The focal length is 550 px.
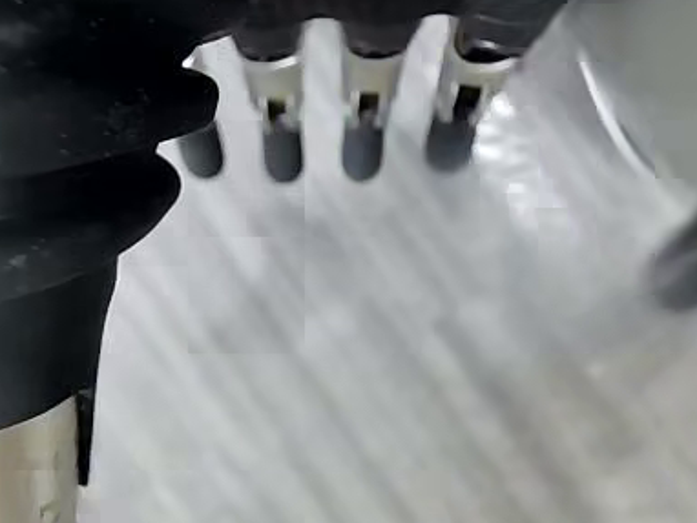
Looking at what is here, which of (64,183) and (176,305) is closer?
(64,183)

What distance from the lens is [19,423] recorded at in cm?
7.9

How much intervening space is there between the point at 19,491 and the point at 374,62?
105 mm

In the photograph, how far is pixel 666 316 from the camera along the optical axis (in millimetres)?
599

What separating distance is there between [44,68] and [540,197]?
0.588m

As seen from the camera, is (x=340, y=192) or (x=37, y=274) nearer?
(x=37, y=274)

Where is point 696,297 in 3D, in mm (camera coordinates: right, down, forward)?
(342, 36, 590)

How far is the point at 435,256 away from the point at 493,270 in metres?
0.062

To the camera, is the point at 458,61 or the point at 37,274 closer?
the point at 37,274

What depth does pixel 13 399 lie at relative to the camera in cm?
7.7

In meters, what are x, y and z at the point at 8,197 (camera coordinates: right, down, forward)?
(-0.037, -0.007, 0.057)

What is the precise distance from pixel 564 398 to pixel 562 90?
325mm

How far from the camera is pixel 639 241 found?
0.584 m

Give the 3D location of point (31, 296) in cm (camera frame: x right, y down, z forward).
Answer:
(-4.0, 0.5, 6.7)

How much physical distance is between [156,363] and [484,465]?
426 mm

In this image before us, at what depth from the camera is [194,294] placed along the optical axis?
0.689m

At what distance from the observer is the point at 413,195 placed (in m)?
0.612

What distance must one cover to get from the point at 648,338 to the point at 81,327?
2.072 feet

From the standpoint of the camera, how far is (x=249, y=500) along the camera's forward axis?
75.0 centimetres

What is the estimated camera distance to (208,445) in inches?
29.19

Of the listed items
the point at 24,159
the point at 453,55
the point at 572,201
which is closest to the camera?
the point at 24,159

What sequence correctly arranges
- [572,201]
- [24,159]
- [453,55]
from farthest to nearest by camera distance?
1. [572,201]
2. [453,55]
3. [24,159]

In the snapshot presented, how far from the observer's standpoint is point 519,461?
661 mm
